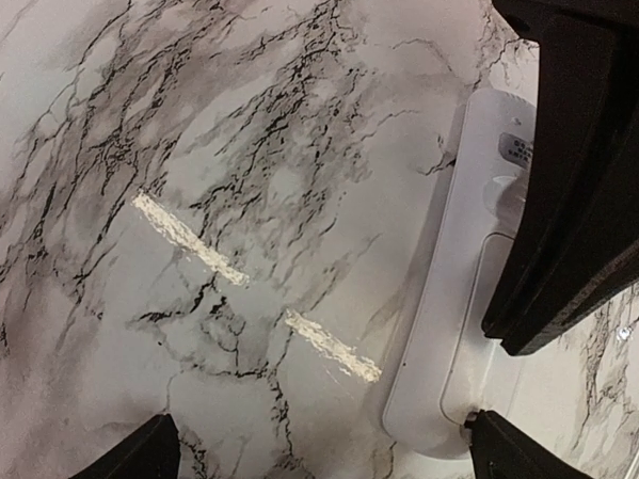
3D dist the point at column 133, row 191 to the point at column 162, row 22: 8 centimeters
the point at column 470, row 176 depth (from camera): 12 centimeters
distance from camera to the point at column 133, row 191: 11 centimeters
the point at column 495, row 386 distance from lens: 9 centimeters
d(the point at column 483, row 329, the point at column 470, row 176): 6 centimeters
the point at column 367, row 430 camera distance: 11 centimeters
